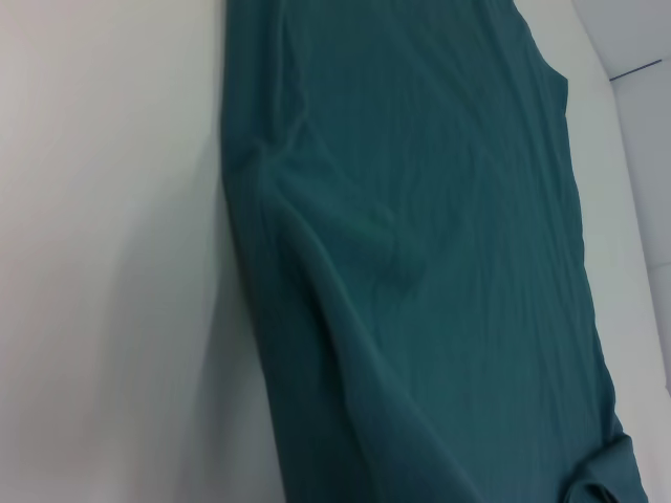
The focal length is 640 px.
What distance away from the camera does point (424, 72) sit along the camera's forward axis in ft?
1.398

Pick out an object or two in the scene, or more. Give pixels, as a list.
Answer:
- blue shirt [419,253]

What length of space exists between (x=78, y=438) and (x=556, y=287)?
45.7cm

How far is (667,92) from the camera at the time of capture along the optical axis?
1087 millimetres

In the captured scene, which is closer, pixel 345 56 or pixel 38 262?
pixel 38 262

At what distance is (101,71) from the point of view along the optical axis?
0.203 meters

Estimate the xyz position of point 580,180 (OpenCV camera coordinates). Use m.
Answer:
(0.290, -0.087, 0.742)

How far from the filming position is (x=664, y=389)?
850 millimetres

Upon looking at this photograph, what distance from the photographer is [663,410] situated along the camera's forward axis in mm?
805

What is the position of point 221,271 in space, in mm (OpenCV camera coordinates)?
(-37, 6, 224)

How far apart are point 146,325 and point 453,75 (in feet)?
1.150

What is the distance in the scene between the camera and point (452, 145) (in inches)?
17.10

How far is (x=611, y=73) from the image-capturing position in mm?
1140

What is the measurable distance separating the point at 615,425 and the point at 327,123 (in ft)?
1.299

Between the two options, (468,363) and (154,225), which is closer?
(154,225)

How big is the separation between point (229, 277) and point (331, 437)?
0.066 m

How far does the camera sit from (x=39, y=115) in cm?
18.1

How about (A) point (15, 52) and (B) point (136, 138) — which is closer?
(A) point (15, 52)
